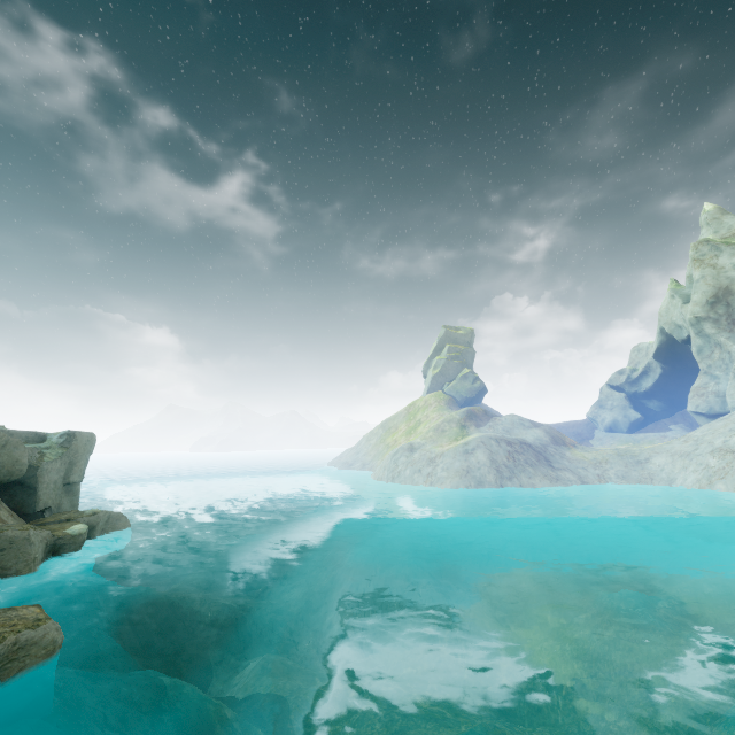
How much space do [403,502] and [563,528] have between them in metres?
13.3

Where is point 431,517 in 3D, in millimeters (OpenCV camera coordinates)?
(4973, 11693, 28672)

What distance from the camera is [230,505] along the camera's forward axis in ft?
186

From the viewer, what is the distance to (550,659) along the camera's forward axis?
18.0m

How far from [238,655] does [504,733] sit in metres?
15.1

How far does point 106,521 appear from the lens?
1875 centimetres

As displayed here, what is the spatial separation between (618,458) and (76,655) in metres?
40.4

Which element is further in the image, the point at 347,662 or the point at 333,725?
the point at 347,662

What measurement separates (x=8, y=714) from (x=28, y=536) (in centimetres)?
817

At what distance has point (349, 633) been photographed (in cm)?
2230

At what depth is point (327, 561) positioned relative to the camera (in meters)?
29.8

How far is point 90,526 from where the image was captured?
17.4 m

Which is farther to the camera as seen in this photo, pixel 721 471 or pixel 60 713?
pixel 721 471

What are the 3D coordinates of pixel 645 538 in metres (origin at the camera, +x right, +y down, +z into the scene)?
(17.96, 11.00, 23.70)

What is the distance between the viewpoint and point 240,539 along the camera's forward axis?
3391 centimetres

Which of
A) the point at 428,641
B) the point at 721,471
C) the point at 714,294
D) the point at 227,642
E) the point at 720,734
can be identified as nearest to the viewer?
the point at 720,734

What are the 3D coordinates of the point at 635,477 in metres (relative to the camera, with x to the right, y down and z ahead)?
(23.65, 9.67, 32.41)

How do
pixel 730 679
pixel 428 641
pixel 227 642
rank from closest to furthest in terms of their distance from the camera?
pixel 730 679, pixel 428 641, pixel 227 642

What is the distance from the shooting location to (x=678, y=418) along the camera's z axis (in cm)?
5409

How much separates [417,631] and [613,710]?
913cm

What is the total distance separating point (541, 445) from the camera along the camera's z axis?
38.5m

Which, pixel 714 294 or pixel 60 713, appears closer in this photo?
pixel 60 713

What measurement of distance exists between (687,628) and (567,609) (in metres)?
5.04
